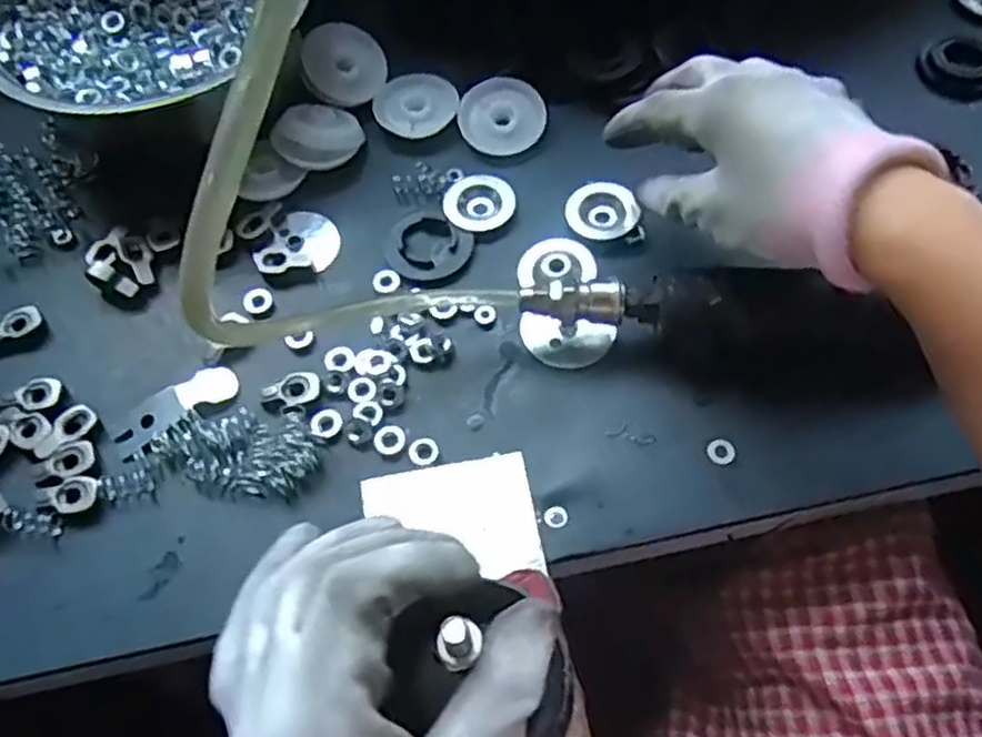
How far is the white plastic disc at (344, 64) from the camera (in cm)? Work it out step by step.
Edges: (301, 64), (387, 64)
Real size: about 5.1 cm
Apparent size = 387 - 301 = 86 px
Focal length: about 790 px
Distance from the camera = focal length * real size / apparent size = 790 * 5.1 / 86 = 46.8 cm
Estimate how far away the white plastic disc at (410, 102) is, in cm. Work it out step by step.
Edges: (372, 105), (459, 105)
Real size: about 5.1 cm
Apparent size = 459 - 372 = 87 px
Distance from the camera = focal length * real size / apparent size = 790 * 5.1 / 87 = 46.3 cm
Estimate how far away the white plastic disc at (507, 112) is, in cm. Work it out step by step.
Edges: (457, 117), (548, 117)
Real size: about 5.2 cm
Apparent size = 548 - 457 = 91 px
Distance from the camera = focal length * real size / apparent size = 790 * 5.2 / 91 = 45.1 cm
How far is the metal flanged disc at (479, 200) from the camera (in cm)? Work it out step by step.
Edges: (441, 203), (516, 203)
Real size: about 4.1 cm
Apparent size = 516 - 441 = 75 px
Distance from the camera = focal length * real size / apparent size = 790 * 4.1 / 75 = 43.2 cm
